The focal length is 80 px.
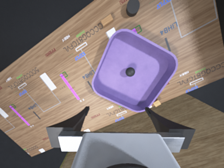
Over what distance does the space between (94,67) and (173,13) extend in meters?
0.385

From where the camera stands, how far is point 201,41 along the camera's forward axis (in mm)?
349

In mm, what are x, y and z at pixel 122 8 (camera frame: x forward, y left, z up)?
(330, -42, 299)

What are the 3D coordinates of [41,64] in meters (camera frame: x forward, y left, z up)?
(0.414, 0.349, 0.098)

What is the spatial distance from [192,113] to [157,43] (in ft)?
1.981

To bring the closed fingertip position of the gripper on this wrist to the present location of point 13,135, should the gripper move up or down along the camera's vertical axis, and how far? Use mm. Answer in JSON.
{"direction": "down", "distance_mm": 310}

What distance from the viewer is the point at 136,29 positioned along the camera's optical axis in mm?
349

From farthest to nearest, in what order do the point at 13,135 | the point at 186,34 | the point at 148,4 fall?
the point at 13,135 > the point at 186,34 > the point at 148,4

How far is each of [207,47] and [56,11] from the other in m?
1.633

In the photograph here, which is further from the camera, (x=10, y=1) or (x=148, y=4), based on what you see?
(x=10, y=1)

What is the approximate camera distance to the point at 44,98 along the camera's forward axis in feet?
1.550

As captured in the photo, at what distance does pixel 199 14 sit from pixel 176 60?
0.642 ft

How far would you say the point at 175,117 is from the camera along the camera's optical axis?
25.43 inches

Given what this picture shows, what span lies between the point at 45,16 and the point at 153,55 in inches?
62.35

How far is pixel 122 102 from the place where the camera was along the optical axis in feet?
1.358

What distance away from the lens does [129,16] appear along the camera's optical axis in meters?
0.337

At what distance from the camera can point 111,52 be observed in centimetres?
37.8

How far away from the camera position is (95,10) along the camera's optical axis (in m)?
0.336

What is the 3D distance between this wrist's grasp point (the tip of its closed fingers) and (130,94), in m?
0.317

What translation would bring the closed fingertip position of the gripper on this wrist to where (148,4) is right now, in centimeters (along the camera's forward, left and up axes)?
(19.2, -13.4, 34.1)

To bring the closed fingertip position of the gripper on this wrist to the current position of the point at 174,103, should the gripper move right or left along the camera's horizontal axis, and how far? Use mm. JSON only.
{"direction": "right", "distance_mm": 562}

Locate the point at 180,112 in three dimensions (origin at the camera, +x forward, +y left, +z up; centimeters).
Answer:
(66.0, -53.9, -22.6)

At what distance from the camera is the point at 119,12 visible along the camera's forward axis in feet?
1.099

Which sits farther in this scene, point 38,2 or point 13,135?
point 38,2

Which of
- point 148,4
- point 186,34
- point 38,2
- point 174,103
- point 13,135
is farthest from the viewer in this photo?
point 38,2

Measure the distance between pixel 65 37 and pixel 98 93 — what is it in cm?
28.7

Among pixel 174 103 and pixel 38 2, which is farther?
pixel 38 2
